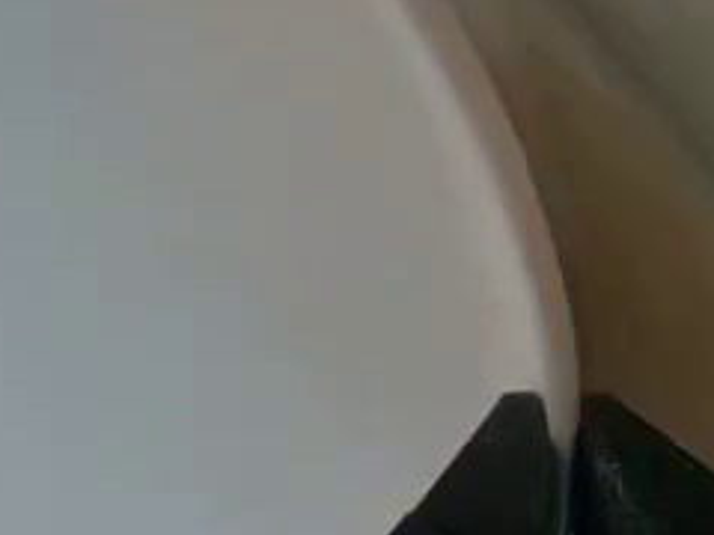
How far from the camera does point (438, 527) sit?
0.072m

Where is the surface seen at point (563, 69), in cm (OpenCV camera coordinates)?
(3.5, -3.3, 16.0)

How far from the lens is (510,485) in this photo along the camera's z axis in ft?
0.260

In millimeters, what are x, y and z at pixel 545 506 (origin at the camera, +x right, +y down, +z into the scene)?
(15, 19, 77)

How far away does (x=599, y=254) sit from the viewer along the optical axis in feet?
0.512

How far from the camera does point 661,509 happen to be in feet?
0.240

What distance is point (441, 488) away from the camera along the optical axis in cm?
7.9

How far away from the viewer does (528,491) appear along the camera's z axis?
0.256ft

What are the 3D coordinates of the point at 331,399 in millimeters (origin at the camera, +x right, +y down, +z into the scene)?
(-3, 19, 137)

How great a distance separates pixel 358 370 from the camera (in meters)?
0.132

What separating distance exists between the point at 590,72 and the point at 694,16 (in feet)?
0.142

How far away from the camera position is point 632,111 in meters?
0.152

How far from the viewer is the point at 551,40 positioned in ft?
0.531
